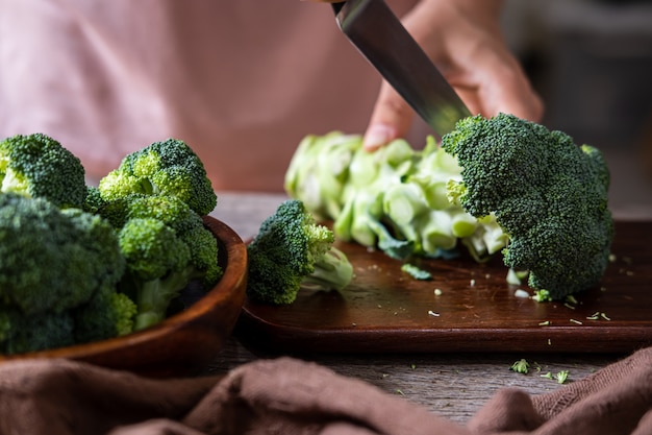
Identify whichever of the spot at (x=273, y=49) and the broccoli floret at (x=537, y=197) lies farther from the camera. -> spot at (x=273, y=49)
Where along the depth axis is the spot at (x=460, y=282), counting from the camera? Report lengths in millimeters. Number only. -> 676
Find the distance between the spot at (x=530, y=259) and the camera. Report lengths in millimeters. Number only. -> 630
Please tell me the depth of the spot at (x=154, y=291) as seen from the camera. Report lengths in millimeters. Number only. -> 548
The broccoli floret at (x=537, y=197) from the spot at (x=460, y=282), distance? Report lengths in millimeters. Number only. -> 73
